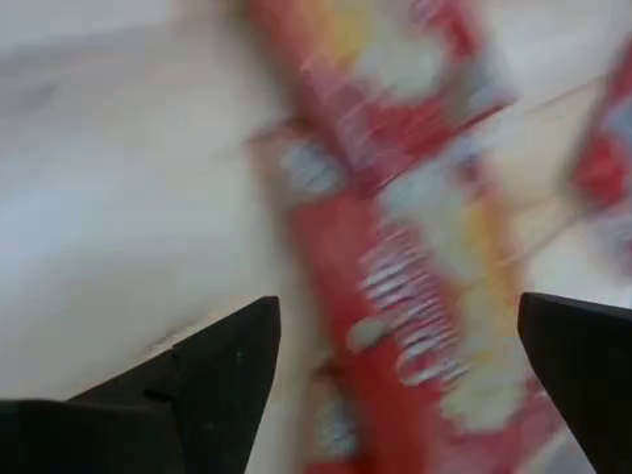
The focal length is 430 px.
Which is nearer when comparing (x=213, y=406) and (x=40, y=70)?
(x=213, y=406)

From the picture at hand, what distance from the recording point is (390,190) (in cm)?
18.3

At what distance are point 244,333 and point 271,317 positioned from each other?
1.5cm

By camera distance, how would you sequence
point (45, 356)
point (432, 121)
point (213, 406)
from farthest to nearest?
point (432, 121) → point (45, 356) → point (213, 406)

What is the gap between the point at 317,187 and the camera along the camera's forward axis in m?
0.165

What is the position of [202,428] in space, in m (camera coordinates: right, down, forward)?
(-0.018, 0.031, 0.071)

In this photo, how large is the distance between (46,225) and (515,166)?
9.02 inches

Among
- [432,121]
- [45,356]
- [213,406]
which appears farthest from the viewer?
[432,121]

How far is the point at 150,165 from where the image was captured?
15.2 centimetres

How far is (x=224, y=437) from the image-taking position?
7.9cm

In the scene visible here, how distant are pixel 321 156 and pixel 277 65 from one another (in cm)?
3.9

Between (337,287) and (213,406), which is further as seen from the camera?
(337,287)

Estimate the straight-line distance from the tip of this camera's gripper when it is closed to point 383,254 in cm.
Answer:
6.7

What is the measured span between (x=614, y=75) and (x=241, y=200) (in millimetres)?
296

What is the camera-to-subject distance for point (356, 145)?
175 millimetres

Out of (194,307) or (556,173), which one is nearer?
(194,307)

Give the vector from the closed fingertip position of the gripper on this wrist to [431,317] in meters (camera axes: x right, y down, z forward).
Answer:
(0.028, 0.014, 0.071)

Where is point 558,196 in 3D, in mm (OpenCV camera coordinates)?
(156, -26, 259)

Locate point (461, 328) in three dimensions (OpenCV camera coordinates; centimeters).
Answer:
(6.5, 4.1, 18.5)

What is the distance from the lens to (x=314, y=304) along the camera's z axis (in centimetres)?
17.4

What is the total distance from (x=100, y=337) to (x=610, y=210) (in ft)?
1.000

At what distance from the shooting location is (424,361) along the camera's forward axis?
0.172 metres

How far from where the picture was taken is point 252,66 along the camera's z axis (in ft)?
0.573

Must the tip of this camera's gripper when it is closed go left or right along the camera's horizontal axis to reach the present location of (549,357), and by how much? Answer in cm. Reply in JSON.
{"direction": "right", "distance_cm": 3.0}

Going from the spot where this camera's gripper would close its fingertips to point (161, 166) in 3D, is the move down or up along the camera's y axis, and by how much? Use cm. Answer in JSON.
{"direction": "up", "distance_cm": 4.5}

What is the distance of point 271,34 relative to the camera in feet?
0.538

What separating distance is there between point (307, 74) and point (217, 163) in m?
0.049
